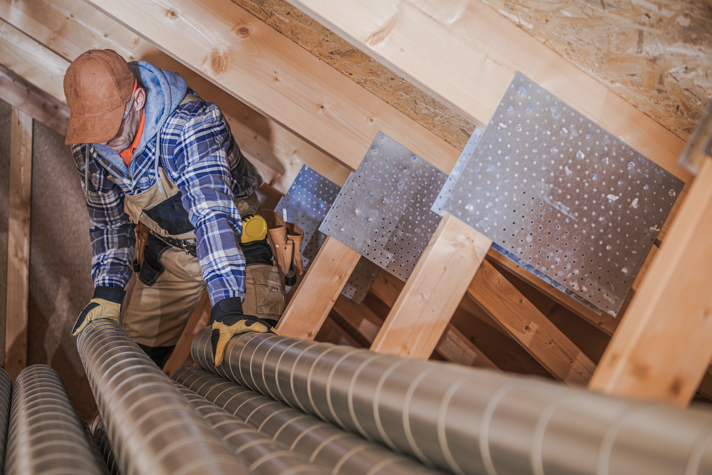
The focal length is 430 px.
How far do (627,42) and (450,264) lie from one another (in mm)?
573

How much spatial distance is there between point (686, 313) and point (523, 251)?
47 cm

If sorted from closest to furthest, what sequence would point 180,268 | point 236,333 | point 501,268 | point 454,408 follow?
point 454,408, point 236,333, point 180,268, point 501,268

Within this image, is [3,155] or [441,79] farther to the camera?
[3,155]

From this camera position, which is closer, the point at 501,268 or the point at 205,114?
the point at 205,114

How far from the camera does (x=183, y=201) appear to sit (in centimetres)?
138

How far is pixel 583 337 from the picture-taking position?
8.34 ft

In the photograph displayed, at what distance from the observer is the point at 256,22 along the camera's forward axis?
1.42 m

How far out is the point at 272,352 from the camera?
3.20ft

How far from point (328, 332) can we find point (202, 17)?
2.69 metres

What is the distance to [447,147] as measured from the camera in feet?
4.90

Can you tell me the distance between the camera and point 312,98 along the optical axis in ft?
4.95

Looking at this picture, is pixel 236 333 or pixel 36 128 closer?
pixel 236 333

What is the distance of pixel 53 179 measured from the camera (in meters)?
2.55

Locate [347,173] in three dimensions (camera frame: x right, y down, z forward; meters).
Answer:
(-0.04, -0.30, 2.01)

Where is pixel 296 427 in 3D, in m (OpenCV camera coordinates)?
(-0.11, 0.34, 0.78)

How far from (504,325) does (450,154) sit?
839mm

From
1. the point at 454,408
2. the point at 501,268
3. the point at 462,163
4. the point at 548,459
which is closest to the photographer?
the point at 548,459

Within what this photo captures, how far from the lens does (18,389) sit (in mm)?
1274

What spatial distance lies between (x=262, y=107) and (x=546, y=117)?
0.94m

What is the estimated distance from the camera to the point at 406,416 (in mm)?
603

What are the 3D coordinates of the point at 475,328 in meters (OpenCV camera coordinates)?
(0.84, 0.64, 3.05)

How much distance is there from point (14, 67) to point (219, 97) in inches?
39.4
